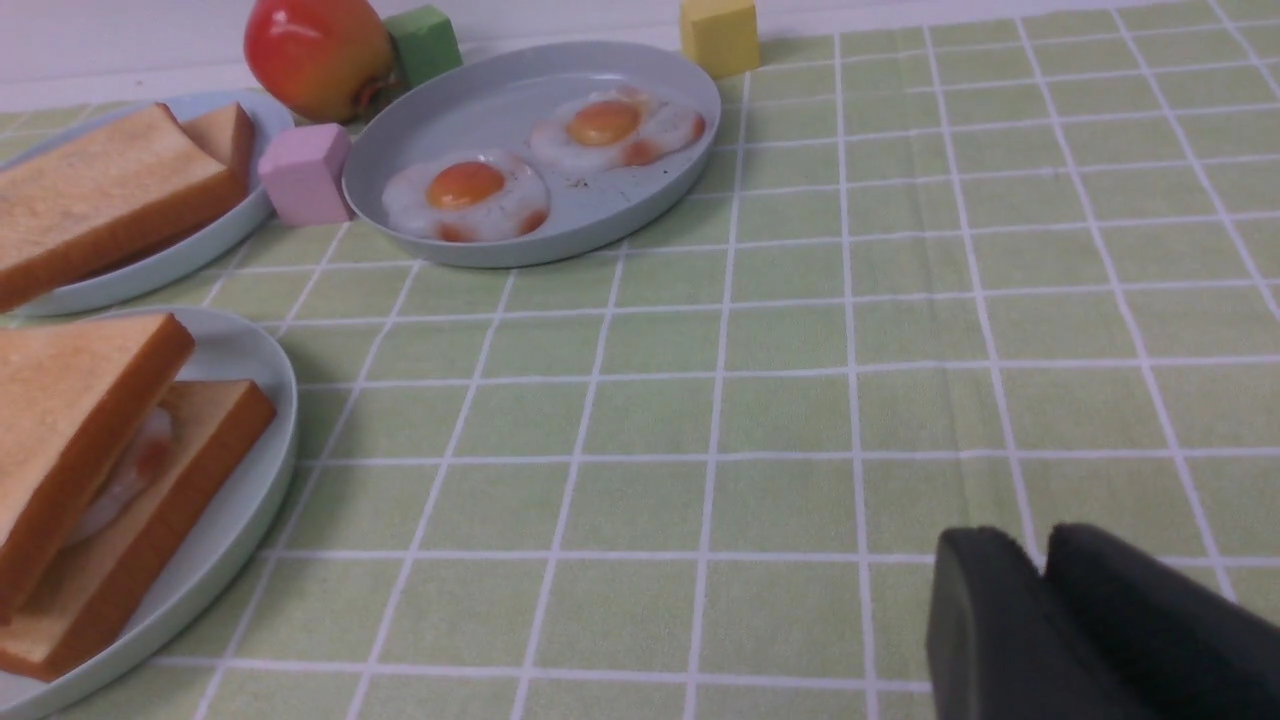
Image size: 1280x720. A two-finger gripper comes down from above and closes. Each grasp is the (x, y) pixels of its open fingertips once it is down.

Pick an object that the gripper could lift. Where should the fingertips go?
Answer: [[567, 221], [585, 292]]

